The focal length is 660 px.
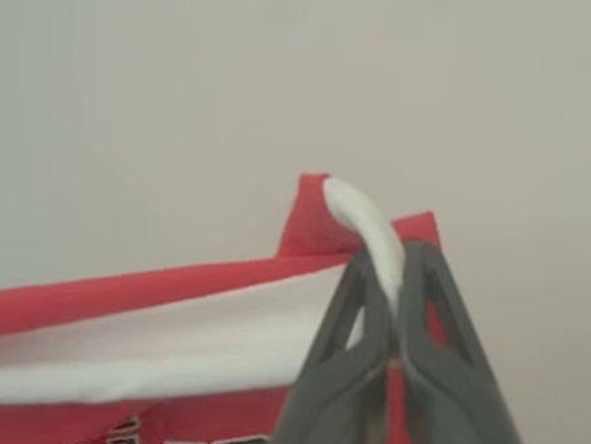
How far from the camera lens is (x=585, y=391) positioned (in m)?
0.35

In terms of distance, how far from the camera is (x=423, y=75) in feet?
1.18

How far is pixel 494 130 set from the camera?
34.7 cm

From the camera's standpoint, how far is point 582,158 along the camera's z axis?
12.55 inches

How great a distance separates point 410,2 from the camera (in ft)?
1.16
